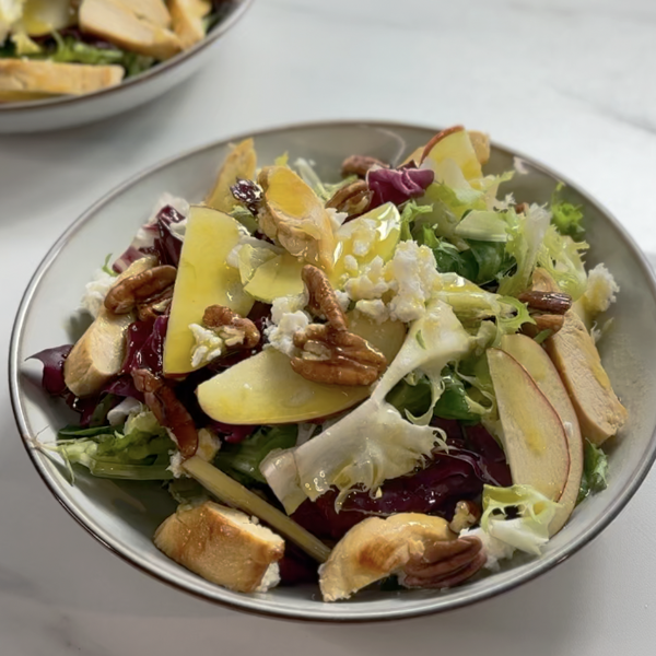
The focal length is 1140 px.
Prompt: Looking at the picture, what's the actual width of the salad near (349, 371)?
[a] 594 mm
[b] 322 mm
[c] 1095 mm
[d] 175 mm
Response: [d] 175 mm

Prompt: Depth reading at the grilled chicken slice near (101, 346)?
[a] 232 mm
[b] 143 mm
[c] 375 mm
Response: [c] 375 mm

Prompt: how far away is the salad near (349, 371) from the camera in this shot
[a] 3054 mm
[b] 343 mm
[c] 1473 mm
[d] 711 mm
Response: [b] 343 mm

